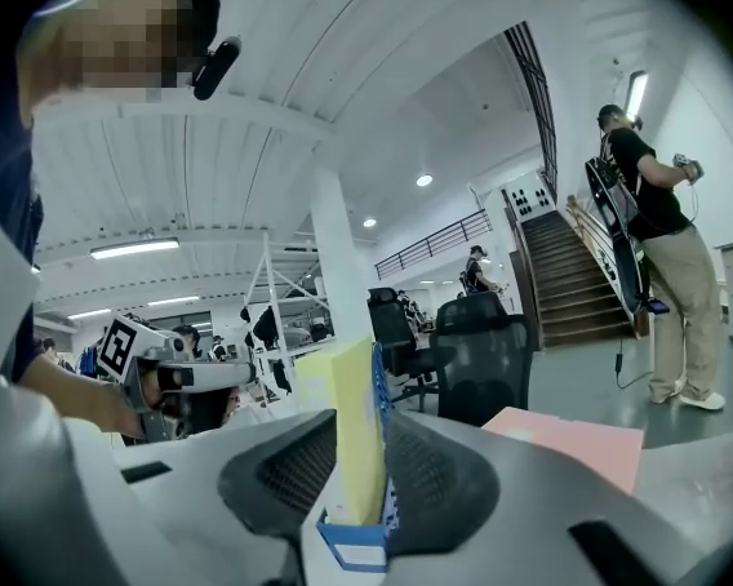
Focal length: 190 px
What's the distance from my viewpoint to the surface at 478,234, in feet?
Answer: 18.3 feet.
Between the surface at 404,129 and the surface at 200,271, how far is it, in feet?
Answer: I'd say 16.6 feet.
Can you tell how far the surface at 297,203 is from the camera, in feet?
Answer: Roughly 7.6 feet from the viewpoint.
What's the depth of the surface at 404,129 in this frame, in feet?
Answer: The depth is 11.0 feet.
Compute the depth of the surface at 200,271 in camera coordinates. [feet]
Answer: Depth: 10.9 feet.
